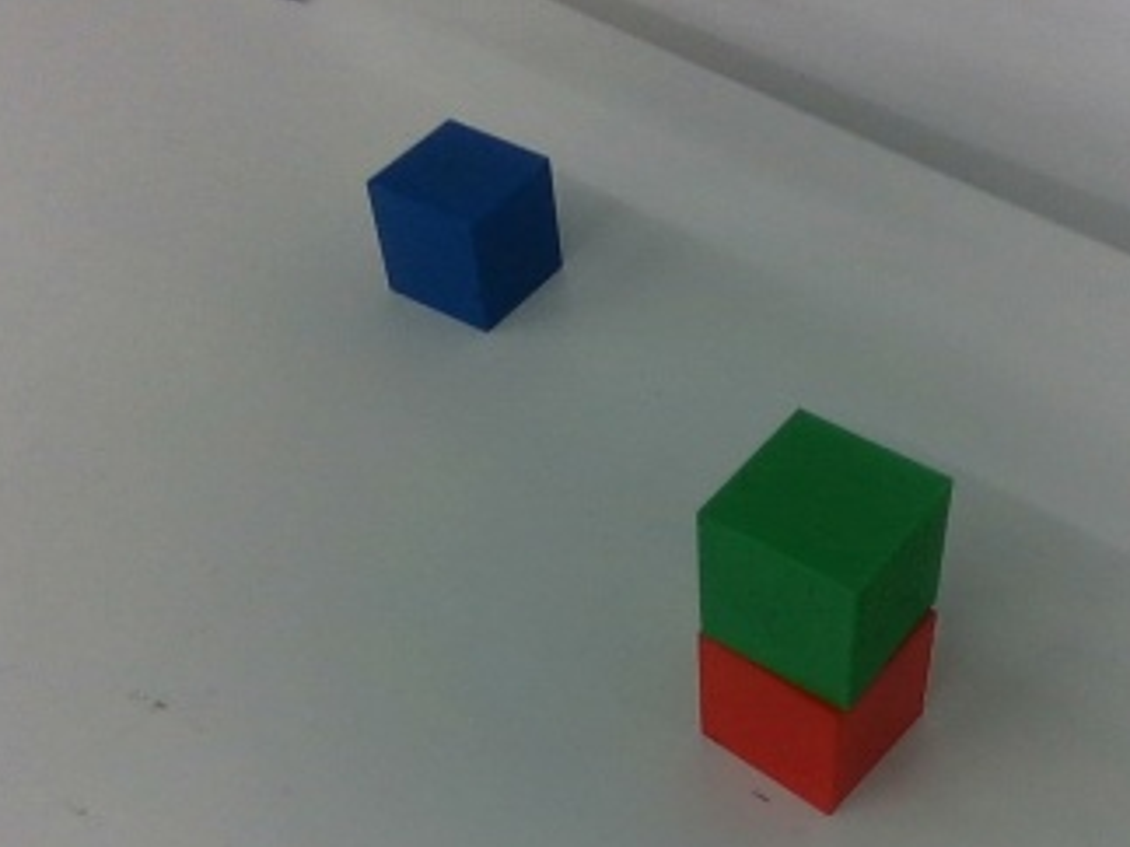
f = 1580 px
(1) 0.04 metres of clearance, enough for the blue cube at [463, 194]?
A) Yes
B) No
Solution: B) No
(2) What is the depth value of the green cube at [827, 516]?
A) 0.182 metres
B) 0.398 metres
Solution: B) 0.398 metres
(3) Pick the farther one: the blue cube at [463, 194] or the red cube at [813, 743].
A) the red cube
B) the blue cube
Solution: B) the blue cube
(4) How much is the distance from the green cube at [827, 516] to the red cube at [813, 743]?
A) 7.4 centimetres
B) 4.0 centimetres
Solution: A) 7.4 centimetres
